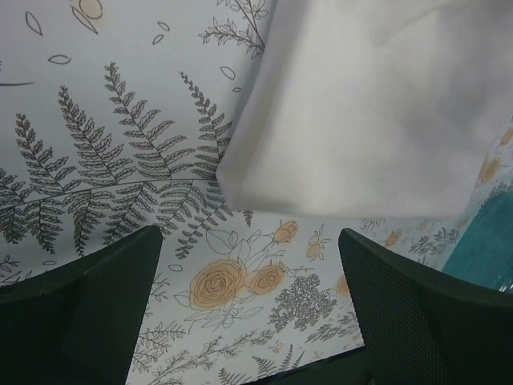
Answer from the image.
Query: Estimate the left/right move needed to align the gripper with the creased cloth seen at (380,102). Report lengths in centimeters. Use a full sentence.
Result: The sideways correction needed to align the end effector with the creased cloth seen at (380,102) is 7.2 cm to the right.
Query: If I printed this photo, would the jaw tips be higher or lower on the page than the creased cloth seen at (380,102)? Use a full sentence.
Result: In the photo, the jaw tips appear lower than the creased cloth seen at (380,102).
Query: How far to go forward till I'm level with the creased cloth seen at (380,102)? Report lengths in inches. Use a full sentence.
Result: The forward offset of the creased cloth seen at (380,102) from the gripper's fingertips along the gripper's axis is 2.7 in.
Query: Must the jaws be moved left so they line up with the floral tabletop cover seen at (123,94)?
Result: yes
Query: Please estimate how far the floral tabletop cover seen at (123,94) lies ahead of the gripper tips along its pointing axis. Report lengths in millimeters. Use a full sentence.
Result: The axial distance from the jaws to the floral tabletop cover seen at (123,94) is 30 mm.
